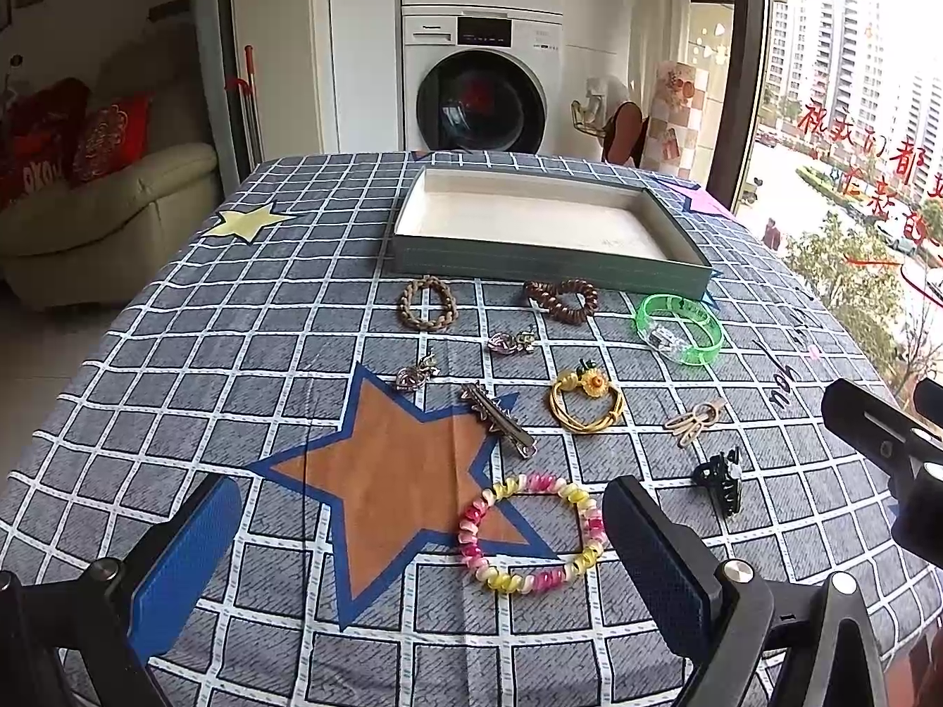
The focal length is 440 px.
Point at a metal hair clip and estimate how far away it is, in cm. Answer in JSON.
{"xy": [503, 343], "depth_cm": 29.2}
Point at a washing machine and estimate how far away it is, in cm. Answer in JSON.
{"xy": [479, 70], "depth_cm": 124.2}
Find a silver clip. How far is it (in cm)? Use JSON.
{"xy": [484, 406], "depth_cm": 24.6}
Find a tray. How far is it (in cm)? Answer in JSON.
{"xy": [503, 225], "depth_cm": 43.4}
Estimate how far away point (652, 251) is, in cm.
40.1
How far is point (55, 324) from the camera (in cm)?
122.7
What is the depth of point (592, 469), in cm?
21.6
